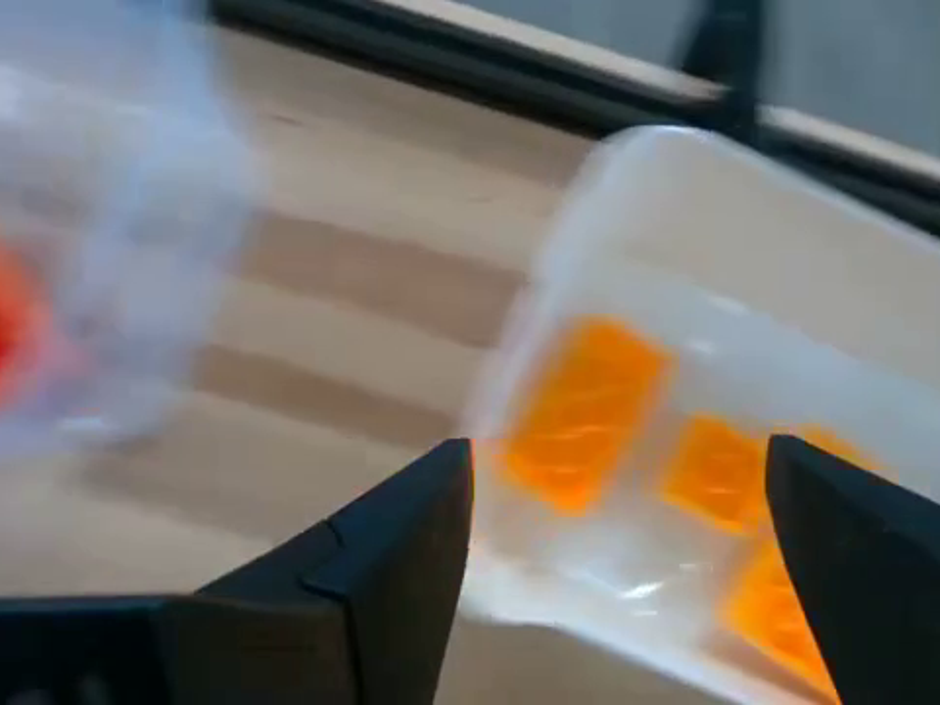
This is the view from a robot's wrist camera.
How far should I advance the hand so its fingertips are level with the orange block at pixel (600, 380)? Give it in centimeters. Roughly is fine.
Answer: 11 cm.
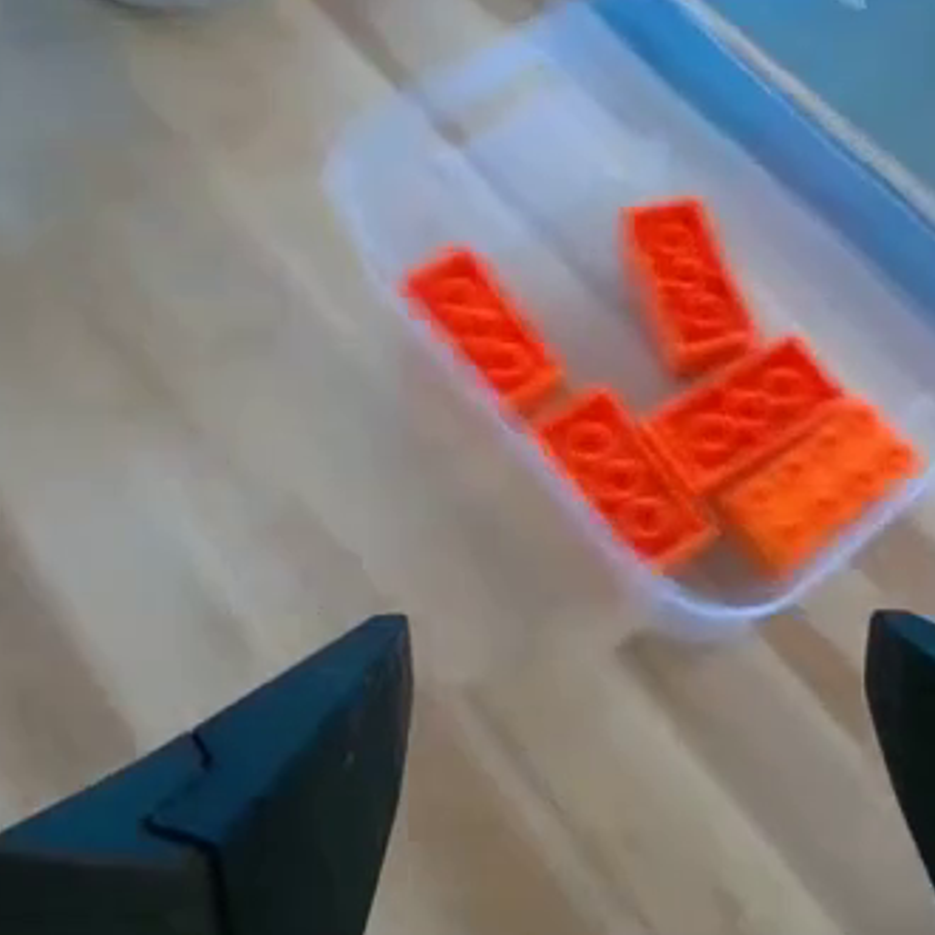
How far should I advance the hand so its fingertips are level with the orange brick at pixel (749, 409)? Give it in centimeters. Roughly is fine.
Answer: 22 cm.
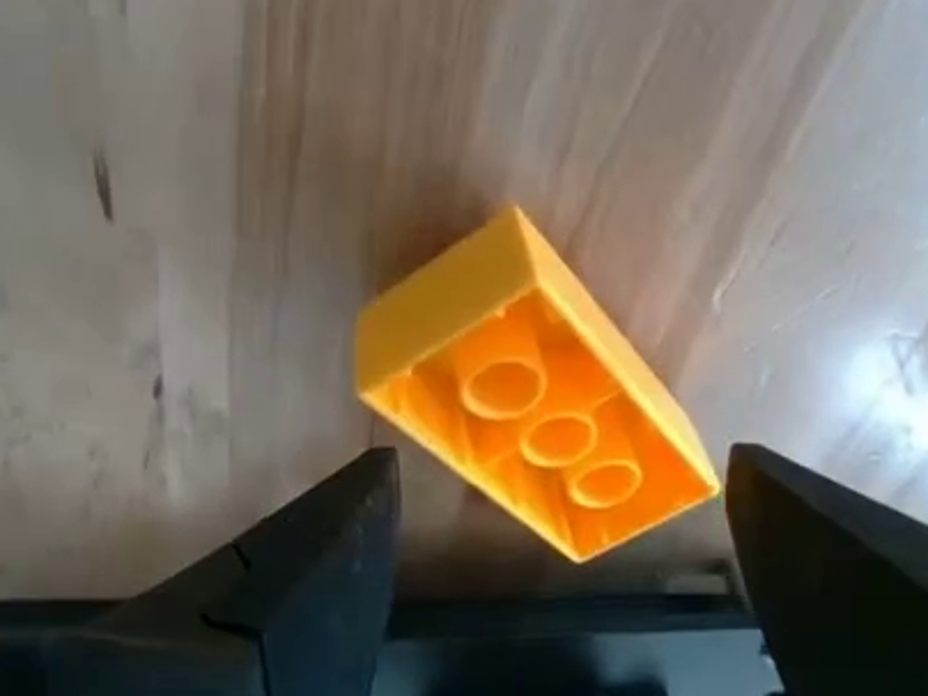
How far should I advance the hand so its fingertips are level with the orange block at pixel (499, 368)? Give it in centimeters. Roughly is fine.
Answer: 1 cm.
